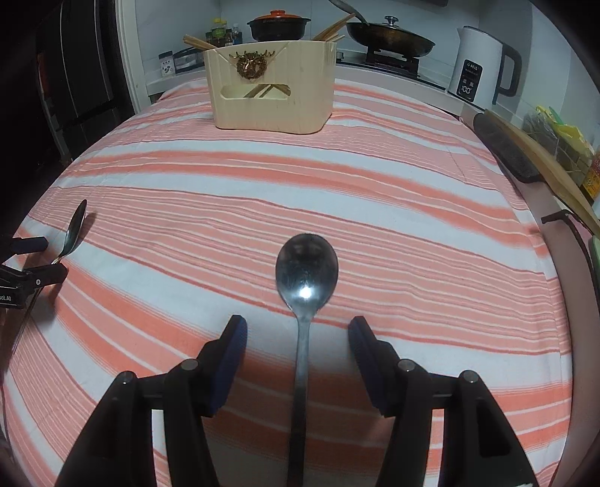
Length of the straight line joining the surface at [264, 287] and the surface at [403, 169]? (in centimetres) That's roughly 19.2 cm.
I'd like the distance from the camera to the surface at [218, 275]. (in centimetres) 14.2 cm, roughly.
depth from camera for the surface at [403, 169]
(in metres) About 0.215 m.
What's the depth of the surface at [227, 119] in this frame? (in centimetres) Roughly 26.7 cm from the viewpoint.
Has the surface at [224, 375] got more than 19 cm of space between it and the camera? No.
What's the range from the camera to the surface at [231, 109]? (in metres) Somewhere near 0.252 m.
